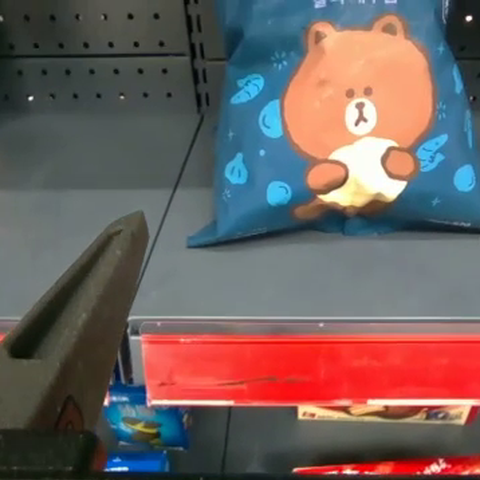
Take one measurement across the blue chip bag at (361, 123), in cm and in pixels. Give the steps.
Physical span ≈ 15.0 cm
Edges: (219, 123), (471, 123)
Span in pixels = 471 - 219 = 252 px
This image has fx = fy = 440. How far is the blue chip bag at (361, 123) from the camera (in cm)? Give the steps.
Depth = focal length × physical span / span in pixels = 440 × 15.0 / 252 = 26.2 cm
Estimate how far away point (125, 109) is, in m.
0.450
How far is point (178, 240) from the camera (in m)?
0.293
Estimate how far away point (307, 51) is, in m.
0.231
